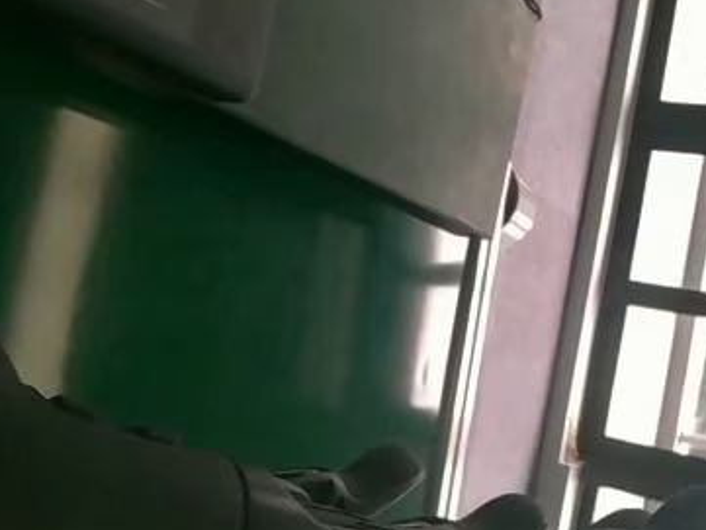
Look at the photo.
**Question:** What is the distance between the camera and the spot at pixel (697, 47)?
**Answer:** Approximately 8.1 feet

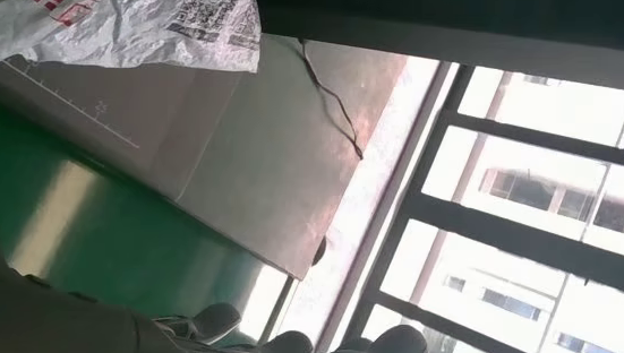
**Question:** What is the distance between the camera and the spot at pixel (477, 303)?
**Answer:** Approximately 7.7 feet

